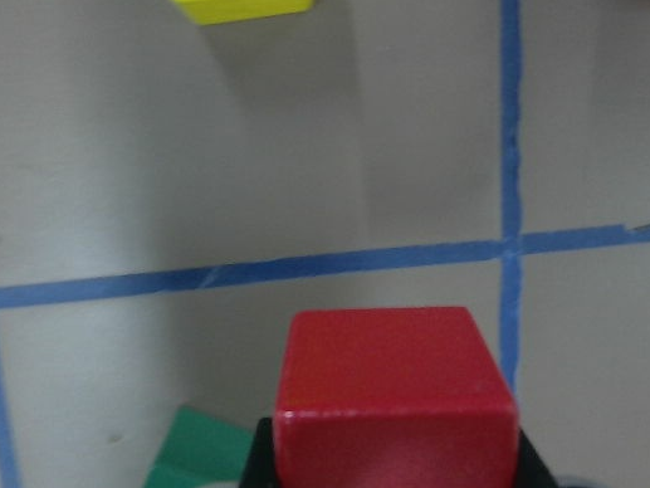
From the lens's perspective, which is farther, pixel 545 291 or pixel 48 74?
pixel 545 291

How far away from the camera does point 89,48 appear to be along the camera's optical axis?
0.824 feet

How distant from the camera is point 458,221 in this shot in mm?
275

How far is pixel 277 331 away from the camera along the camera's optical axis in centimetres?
28.7

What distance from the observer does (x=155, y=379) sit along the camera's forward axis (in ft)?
0.95

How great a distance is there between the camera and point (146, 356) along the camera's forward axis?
0.943 feet

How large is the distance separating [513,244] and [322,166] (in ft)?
0.32

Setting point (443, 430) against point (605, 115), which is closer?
point (443, 430)

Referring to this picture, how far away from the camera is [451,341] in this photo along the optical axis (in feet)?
0.47

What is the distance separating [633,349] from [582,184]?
0.09 metres

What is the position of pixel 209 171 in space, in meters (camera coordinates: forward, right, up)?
(0.266, -0.052, 0.033)

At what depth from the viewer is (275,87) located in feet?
0.84

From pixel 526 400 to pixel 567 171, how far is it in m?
0.12

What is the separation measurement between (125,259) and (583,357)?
0.23 meters

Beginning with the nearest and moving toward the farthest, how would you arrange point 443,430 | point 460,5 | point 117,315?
point 443,430 < point 460,5 < point 117,315

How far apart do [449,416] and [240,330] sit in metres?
0.18

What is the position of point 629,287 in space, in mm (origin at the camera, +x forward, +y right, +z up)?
(286, 150, -21)

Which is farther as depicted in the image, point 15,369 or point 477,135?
point 15,369

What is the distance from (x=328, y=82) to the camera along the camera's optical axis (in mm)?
257

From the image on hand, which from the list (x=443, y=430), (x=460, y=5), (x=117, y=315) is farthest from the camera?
(x=117, y=315)

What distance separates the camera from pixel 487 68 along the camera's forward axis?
0.846 feet

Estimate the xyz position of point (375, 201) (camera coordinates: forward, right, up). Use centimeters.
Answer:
(27.2, 2.3, 2.0)

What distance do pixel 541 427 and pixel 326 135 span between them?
7.36 inches
